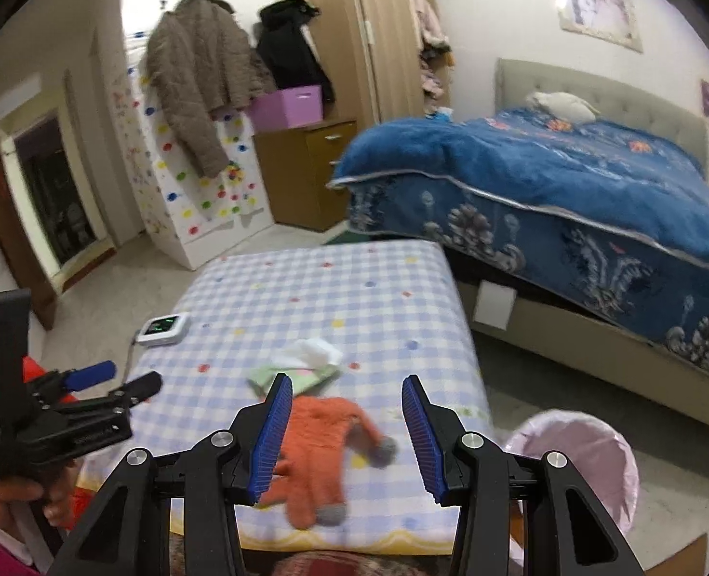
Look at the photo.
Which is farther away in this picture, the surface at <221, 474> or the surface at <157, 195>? The surface at <157, 195>
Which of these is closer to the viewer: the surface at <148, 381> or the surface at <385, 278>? The surface at <148, 381>
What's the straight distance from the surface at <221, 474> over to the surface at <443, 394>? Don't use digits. Twenty-six centimetres
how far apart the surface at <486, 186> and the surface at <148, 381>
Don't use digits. Fifty-five centimetres
